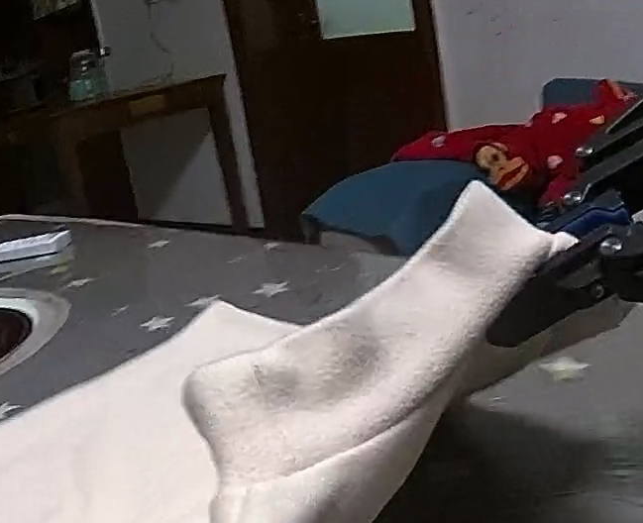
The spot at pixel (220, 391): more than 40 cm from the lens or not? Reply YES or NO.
NO

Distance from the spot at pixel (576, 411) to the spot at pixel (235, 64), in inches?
100 in

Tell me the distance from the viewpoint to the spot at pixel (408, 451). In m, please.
0.18 m

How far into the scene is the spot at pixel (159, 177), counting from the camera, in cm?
322 cm

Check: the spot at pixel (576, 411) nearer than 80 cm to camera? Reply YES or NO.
YES

